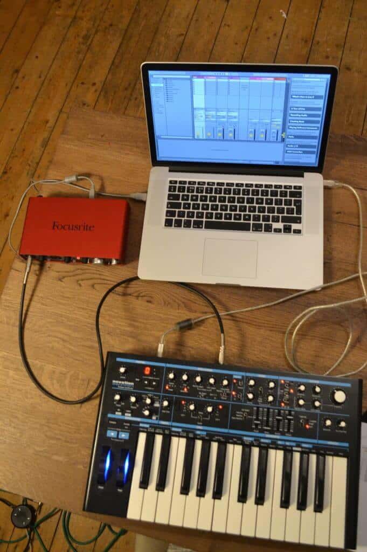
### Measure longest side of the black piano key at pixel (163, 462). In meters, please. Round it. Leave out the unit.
0.1

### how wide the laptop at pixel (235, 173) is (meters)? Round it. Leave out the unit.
0.3

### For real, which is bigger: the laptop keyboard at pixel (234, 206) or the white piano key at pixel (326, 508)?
laptop keyboard

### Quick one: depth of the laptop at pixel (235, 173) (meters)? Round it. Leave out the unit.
1.4

